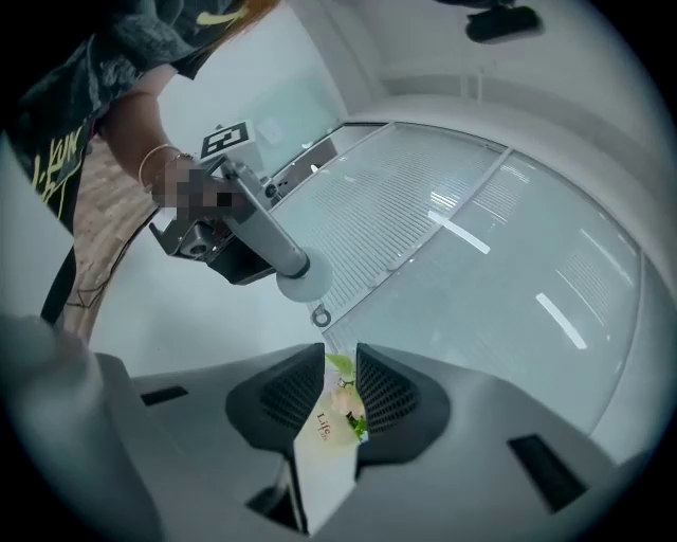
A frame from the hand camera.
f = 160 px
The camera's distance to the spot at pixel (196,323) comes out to 20cm.
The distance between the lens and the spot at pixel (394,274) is 59cm.
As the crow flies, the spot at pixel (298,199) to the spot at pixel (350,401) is 124cm.
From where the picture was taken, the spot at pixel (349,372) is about 22cm away.
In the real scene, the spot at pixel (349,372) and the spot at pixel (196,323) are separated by 26cm, point to point.
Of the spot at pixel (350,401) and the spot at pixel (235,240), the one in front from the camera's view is the spot at pixel (235,240).
